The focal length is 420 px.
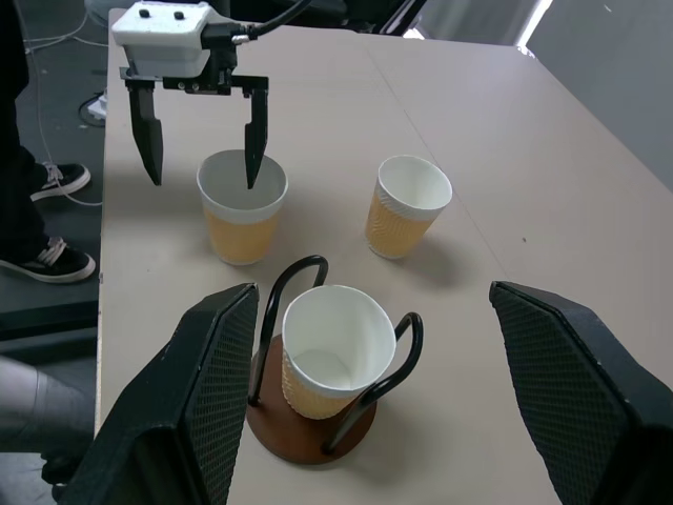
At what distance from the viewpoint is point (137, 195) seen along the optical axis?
39.8cm

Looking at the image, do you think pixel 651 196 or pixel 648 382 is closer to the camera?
pixel 648 382

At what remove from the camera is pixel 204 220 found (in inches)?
15.73

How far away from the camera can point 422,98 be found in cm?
63.2

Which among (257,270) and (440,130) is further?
(440,130)

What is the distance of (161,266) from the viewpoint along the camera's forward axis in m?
0.360

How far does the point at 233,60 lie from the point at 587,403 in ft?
0.923

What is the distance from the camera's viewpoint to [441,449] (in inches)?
12.39

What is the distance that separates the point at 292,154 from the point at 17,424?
0.433 metres

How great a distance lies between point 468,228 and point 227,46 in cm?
33.0

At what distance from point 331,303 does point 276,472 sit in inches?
4.84

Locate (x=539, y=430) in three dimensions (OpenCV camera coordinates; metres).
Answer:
(0.041, 0.035, 0.081)

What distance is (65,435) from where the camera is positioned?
522 millimetres

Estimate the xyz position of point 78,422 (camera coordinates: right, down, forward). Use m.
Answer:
(-0.329, 0.221, 0.535)

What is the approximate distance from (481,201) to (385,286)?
0.631 ft

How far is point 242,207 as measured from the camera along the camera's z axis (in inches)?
14.85

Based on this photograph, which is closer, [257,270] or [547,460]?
[547,460]

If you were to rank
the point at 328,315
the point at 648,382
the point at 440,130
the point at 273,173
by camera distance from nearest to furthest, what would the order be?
the point at 648,382, the point at 328,315, the point at 273,173, the point at 440,130

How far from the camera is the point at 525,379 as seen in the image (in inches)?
3.45

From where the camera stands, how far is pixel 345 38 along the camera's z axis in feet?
2.283

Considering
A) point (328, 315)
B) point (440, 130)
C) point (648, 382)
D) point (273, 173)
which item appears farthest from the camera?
point (440, 130)

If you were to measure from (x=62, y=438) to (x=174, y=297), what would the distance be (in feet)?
1.107

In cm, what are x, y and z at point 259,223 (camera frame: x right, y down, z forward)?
(-5.7, -2.3, 33.5)
